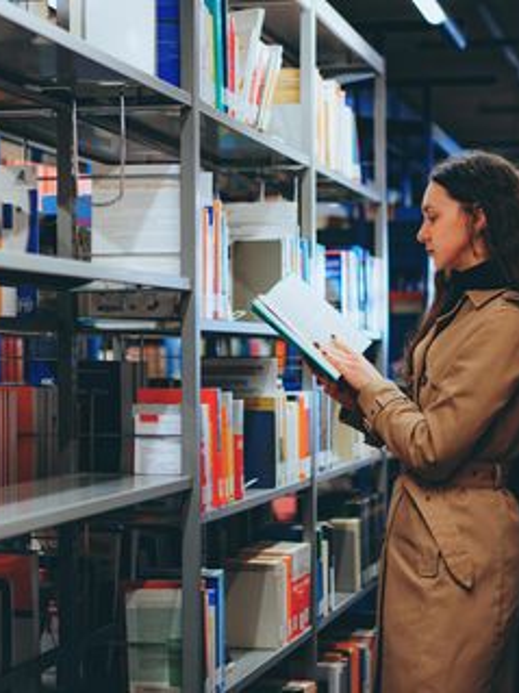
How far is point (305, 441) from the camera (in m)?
4.281
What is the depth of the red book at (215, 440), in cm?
344.1
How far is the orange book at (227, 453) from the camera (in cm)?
356.4
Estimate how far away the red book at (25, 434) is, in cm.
325.4
